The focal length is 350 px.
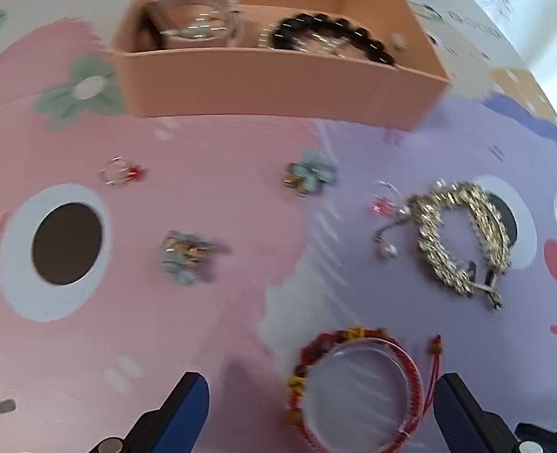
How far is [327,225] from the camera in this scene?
0.17 meters

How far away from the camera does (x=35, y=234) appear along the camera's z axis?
0.14m

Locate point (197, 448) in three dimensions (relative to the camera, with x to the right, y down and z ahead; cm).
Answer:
(-3.6, 8.9, 11.8)

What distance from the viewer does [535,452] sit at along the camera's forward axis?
5.0 cm

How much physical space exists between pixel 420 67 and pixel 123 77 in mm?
170

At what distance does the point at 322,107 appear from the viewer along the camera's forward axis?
0.19 metres

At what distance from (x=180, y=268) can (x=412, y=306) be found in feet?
0.37

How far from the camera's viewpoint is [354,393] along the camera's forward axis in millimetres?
138

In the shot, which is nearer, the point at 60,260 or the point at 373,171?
the point at 60,260

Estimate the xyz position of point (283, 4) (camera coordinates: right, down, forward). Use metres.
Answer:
(-0.001, -0.180, 0.238)

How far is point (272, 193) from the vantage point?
0.17m

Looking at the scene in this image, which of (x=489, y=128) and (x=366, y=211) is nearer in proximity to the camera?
(x=366, y=211)

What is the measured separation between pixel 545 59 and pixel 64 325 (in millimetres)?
495

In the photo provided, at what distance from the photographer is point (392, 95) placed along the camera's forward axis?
0.580 ft

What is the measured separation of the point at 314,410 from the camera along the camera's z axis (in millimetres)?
132

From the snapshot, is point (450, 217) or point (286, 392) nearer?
point (286, 392)

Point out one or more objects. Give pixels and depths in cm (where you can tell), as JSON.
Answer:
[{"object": "red bracelet", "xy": [355, 400]}, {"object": "pink tray", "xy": [274, 85], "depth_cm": 16.9}, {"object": "tabletop", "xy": [94, 355], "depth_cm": 12.7}, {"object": "table", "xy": [150, 355], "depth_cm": 13.2}]

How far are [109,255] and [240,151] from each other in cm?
8.3
